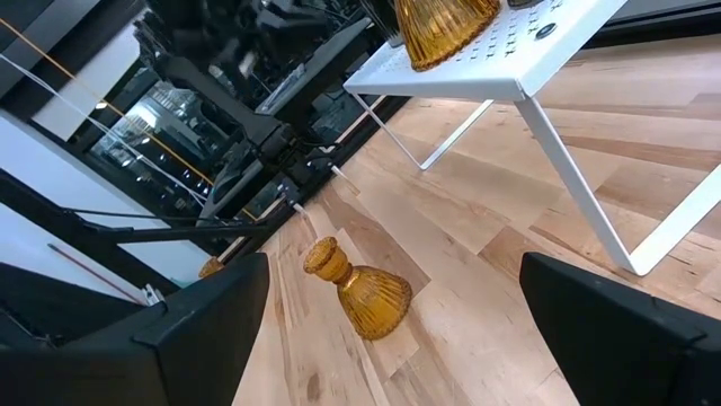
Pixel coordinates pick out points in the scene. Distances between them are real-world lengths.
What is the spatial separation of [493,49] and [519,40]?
0.017 m

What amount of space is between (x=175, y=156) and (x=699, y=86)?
11.995 feet

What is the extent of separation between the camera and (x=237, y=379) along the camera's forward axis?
0.086 meters

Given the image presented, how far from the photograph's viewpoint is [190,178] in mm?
3423

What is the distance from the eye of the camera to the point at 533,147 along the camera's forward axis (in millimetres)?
373

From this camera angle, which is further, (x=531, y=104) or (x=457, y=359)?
(x=457, y=359)

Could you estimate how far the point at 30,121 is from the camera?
9.693 ft

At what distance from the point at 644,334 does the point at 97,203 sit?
12.366 ft

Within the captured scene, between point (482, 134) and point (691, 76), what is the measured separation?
20.4cm

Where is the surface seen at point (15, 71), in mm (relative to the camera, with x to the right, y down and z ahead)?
(-2710, -1021, 2810)

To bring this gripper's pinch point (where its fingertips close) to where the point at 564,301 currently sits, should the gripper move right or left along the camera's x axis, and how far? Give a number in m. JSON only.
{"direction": "right", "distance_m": 0.037}

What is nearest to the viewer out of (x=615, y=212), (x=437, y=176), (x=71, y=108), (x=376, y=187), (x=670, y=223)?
(x=670, y=223)

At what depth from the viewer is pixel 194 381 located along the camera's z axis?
0.068 m

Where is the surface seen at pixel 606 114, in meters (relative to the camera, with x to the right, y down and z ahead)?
(0.220, -0.082, 0.332)

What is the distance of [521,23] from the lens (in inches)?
7.54

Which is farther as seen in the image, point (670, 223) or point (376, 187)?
point (376, 187)

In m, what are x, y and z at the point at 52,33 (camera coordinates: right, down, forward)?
(-2.413, -1.311, 2.793)

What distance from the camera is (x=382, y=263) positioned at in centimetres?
41.7

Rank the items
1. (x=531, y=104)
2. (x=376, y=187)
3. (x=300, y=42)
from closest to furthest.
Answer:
(x=531, y=104) < (x=300, y=42) < (x=376, y=187)

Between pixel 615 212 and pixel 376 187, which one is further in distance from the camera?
pixel 376 187

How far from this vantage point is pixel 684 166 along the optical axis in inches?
9.71

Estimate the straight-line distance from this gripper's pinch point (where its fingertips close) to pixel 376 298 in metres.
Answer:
0.231

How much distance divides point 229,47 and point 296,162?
1.162 feet

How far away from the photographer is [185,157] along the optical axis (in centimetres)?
335.2

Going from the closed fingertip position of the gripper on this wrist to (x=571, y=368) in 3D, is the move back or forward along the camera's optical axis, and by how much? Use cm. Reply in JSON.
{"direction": "back", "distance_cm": 2.3}

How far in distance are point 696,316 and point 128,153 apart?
151.35 inches

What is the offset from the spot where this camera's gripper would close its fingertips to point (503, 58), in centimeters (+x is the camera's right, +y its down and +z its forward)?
(5.6, -8.9, 6.8)
